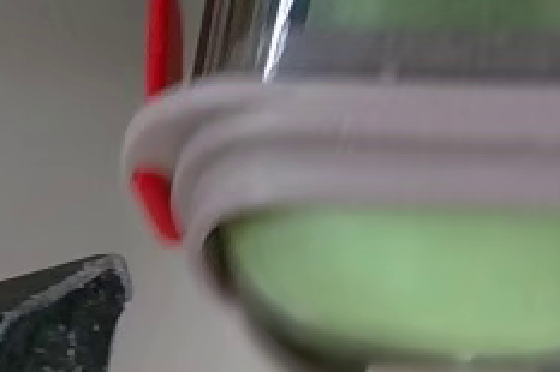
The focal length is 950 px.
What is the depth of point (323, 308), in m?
0.095
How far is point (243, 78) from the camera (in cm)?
9.4
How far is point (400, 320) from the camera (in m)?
0.094
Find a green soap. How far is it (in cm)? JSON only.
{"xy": [460, 284], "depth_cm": 9.3}
